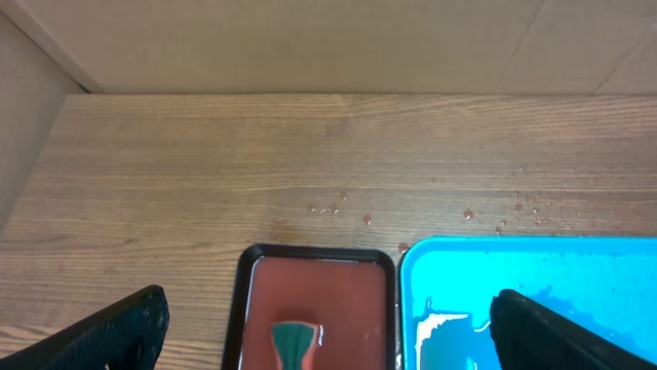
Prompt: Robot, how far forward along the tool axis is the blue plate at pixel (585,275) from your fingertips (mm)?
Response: 240 mm

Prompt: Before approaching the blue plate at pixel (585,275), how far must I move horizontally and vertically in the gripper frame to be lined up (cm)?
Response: 30.9 cm to the right, 20.1 cm down

